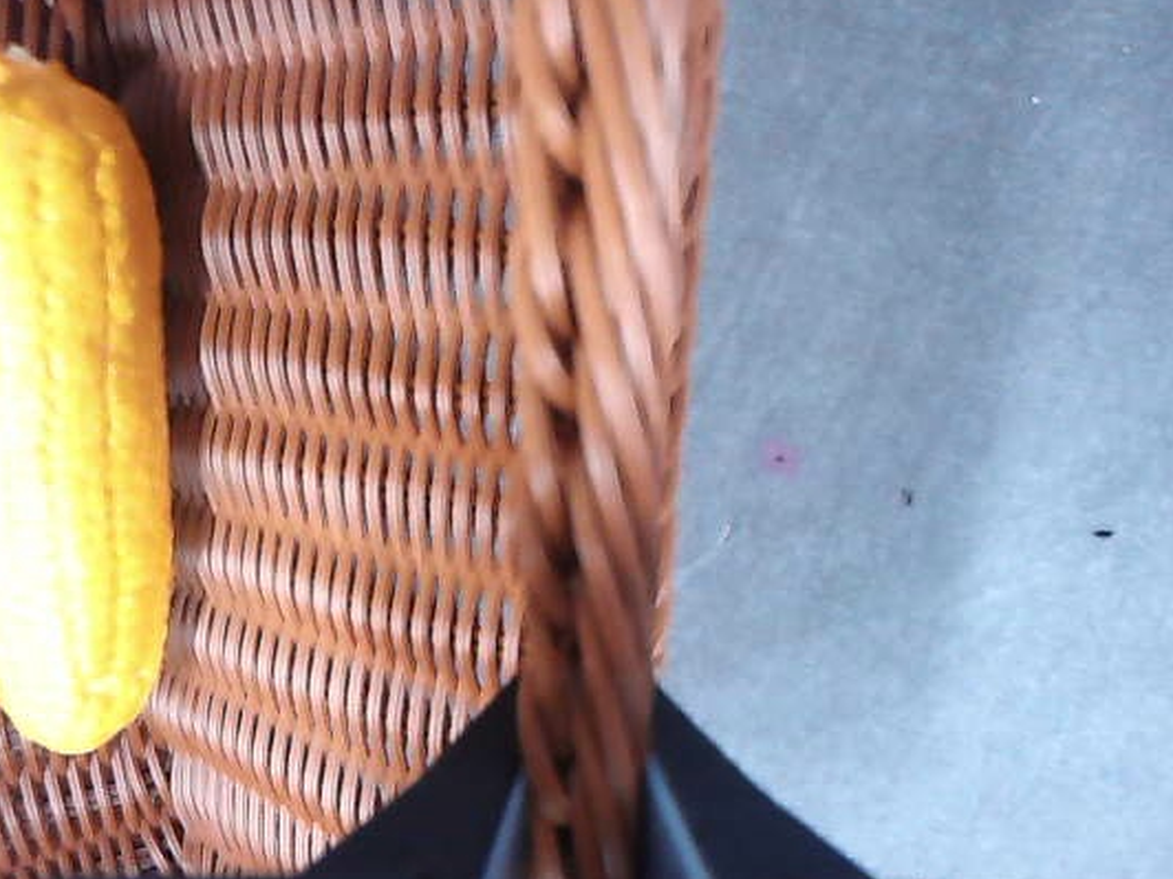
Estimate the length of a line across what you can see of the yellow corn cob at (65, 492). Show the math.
Actual span ≈ 13.5 cm
Endpoints: (1, 53), (102, 742)
Span in pixels = √((102 − 1)² + (742 − 53)²) = 696 px
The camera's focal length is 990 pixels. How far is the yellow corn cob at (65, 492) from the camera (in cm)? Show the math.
Depth = focal length × actual span ÷ span in pixels = 990 × 13.5 ÷ 696 = 19.2 cm
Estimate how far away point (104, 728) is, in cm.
20.7
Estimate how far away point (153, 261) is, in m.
0.196
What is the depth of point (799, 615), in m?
0.294
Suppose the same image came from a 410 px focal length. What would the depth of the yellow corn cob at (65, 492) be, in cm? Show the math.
Depth = focal length × actual span ÷ span in pixels = 410 × 13.5 ÷ 696 = 8.0 cm
